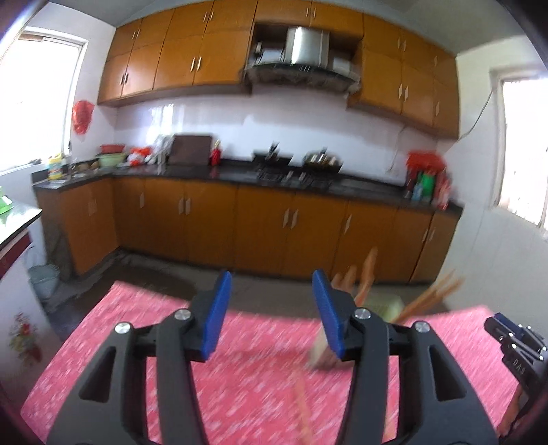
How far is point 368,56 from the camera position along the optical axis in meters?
1.160

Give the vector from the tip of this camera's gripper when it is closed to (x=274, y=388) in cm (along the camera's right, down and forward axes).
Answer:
(0.3, 24.1, 14.2)

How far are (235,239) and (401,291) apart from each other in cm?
151.2

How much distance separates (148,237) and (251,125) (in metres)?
1.330

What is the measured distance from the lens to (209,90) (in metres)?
1.511

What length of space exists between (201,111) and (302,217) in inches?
54.73

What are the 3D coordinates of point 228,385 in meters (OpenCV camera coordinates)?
(-0.073, 0.268, 0.266)

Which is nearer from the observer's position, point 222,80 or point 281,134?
point 222,80

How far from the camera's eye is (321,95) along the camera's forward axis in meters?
1.635

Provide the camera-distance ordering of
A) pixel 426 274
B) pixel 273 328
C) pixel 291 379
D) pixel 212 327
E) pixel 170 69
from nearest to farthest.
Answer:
pixel 212 327 → pixel 291 379 → pixel 273 328 → pixel 170 69 → pixel 426 274

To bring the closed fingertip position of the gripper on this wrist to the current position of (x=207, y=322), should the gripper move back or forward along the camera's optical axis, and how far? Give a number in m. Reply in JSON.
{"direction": "back", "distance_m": 0.053}

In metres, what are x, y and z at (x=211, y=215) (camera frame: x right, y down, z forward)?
(-0.433, -0.057, 1.441)

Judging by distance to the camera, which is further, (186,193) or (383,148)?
(383,148)

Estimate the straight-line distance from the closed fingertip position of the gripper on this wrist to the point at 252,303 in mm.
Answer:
1339

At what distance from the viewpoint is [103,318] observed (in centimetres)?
31.3

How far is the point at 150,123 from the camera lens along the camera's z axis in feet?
5.805

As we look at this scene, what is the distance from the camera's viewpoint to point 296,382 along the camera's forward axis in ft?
0.945

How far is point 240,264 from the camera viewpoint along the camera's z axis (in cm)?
157.3

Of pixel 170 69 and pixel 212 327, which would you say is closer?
pixel 212 327

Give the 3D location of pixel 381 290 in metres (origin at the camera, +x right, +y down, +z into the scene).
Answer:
(0.939, 0.578, 1.589)

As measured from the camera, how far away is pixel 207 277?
1.556 m

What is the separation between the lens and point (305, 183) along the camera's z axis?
1443 mm

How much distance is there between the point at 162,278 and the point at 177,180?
2.499 ft

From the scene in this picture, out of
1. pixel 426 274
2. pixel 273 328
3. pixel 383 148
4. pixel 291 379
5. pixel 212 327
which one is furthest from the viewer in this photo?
pixel 383 148

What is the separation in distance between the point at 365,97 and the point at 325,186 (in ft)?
2.650

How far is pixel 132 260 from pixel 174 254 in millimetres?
475

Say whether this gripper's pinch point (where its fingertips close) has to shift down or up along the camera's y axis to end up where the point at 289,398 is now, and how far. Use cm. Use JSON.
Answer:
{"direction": "down", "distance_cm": 25.2}
